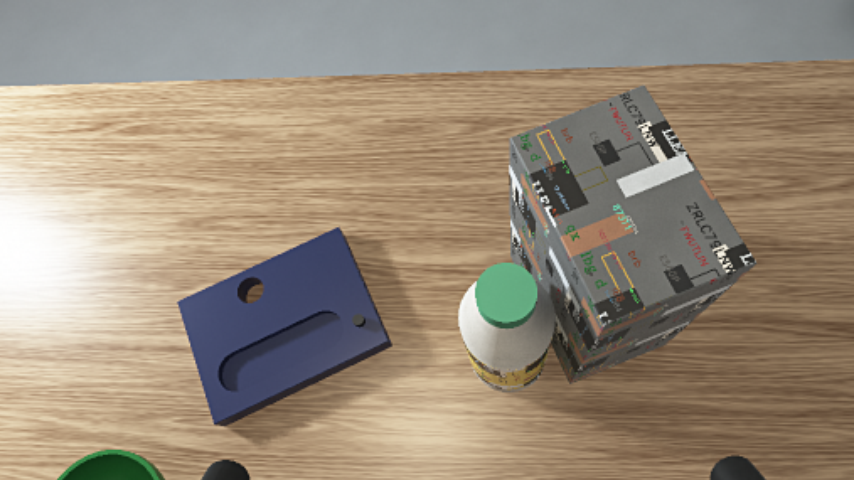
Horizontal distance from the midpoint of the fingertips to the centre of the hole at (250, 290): 0.23 meters
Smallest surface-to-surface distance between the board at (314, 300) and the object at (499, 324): 0.06 meters
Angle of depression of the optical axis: 67 deg
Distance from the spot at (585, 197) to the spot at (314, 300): 0.24 meters
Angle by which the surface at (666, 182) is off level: 0 deg
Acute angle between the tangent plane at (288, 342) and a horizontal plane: 1 deg
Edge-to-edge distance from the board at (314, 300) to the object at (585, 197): 0.11 meters
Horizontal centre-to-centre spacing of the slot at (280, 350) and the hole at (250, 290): 0.05 meters
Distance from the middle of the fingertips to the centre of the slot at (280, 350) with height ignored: 0.18 meters
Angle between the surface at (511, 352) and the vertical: 24 deg
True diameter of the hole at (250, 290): 0.02 meters
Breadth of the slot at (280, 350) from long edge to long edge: 0.03 meters
